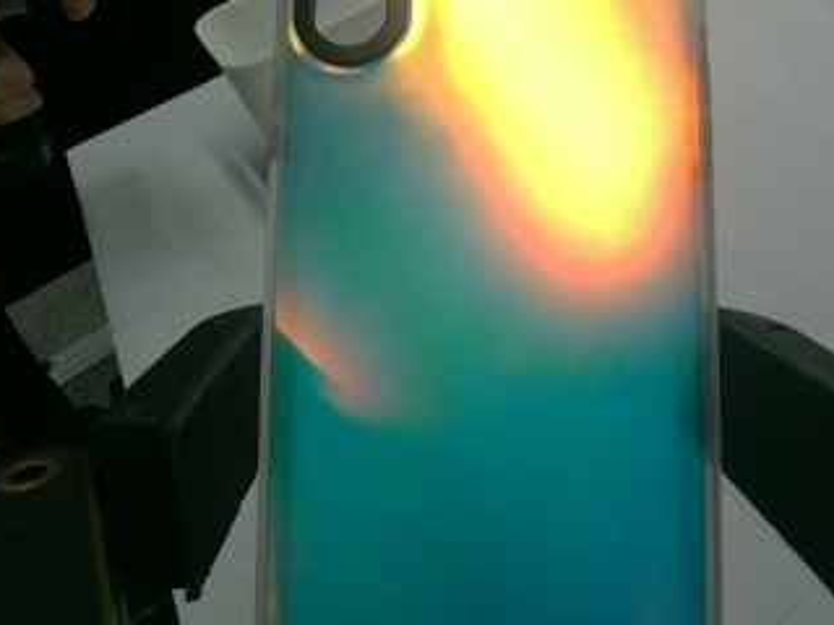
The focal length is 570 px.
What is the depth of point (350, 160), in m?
0.08
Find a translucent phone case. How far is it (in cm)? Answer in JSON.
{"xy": [488, 472], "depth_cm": 7.7}
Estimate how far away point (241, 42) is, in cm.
37.4
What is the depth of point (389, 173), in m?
0.08
